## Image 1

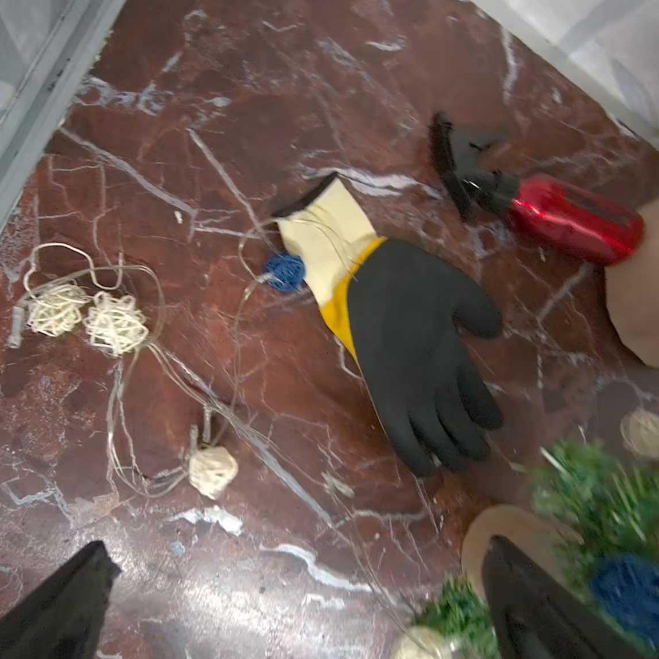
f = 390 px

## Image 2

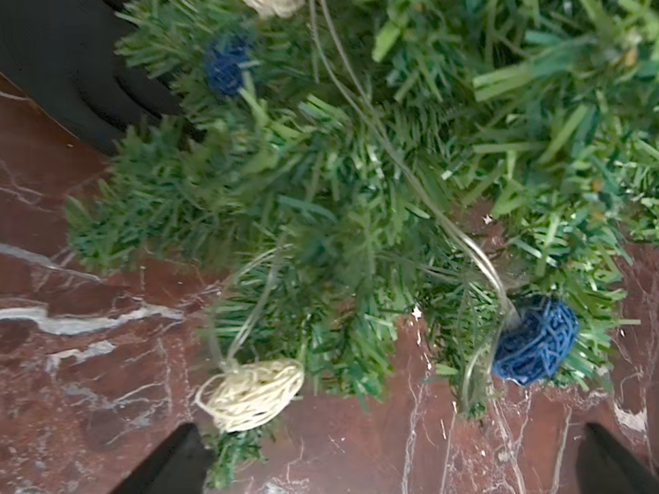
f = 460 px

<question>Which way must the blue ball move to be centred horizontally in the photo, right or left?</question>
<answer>left</answer>
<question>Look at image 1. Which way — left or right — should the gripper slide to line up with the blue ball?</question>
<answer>right</answer>
